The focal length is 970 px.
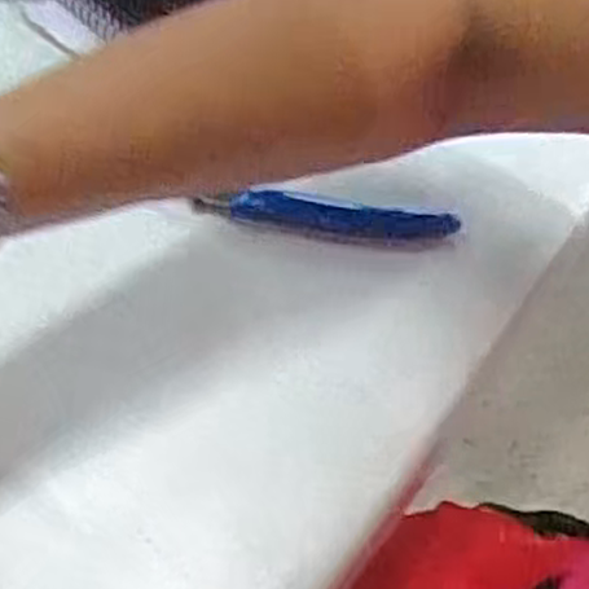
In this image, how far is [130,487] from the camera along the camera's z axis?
0.328m

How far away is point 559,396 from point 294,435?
1105 mm

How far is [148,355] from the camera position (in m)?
0.360

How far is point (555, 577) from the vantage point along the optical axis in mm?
507

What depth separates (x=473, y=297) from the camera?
411 millimetres

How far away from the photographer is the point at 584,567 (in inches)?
20.02

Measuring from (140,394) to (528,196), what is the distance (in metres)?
0.201

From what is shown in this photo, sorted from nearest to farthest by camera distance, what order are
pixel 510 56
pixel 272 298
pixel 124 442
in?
pixel 510 56 → pixel 124 442 → pixel 272 298

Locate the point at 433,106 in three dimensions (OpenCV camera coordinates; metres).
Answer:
(0.044, -0.060, 0.310)

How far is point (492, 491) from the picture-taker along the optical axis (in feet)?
4.275

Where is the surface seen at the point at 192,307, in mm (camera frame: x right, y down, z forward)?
(-40, 5, 376)

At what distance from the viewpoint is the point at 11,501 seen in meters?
0.322

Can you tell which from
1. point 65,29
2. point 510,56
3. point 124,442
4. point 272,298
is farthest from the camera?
point 65,29

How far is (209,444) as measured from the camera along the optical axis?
0.341 meters

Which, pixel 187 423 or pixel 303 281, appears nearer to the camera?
pixel 187 423

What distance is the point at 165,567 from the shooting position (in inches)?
12.51

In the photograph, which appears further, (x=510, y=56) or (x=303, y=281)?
(x=303, y=281)

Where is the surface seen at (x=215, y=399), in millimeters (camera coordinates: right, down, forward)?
(-29, 38, 353)

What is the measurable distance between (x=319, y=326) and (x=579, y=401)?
3.559 ft

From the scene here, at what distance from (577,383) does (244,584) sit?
114.8cm

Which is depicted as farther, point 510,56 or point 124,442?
point 124,442

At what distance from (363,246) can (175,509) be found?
0.141 meters

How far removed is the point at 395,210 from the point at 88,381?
0.499 ft
